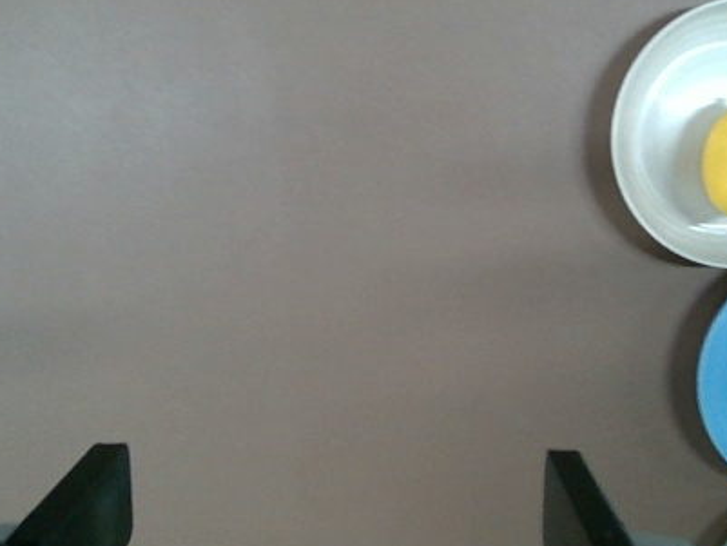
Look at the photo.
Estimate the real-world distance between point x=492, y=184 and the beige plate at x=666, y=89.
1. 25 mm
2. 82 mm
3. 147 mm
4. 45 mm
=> 3
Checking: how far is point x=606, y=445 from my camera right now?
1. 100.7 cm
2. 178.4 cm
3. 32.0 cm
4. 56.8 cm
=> 4
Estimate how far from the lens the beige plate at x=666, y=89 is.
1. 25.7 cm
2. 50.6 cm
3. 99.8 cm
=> 2
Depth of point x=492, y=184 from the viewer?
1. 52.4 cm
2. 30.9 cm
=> 1
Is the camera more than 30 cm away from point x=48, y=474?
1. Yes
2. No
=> 1
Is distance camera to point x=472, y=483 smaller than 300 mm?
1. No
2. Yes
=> 1
